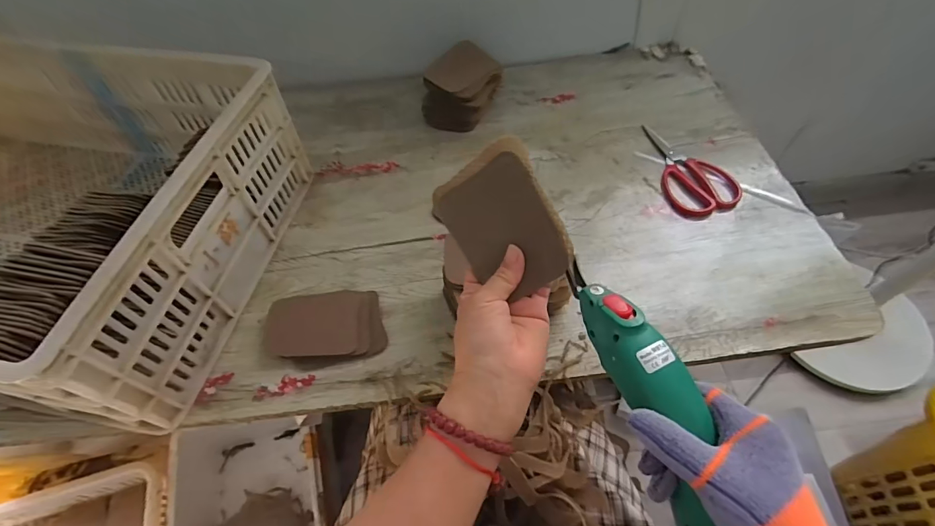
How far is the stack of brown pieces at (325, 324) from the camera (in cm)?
51.6
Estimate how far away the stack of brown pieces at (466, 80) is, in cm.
70.6
